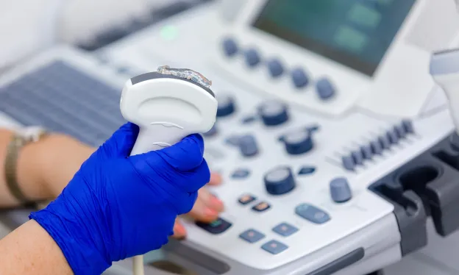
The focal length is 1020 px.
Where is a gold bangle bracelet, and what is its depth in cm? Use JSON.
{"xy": [13, 165], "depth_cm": 93.9}
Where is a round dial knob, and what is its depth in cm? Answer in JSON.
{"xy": [279, 181], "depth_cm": 89.5}
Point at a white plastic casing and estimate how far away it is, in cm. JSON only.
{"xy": [166, 111], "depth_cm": 75.7}
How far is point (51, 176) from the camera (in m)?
0.915
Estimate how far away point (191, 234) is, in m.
0.877
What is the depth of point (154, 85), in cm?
74.5
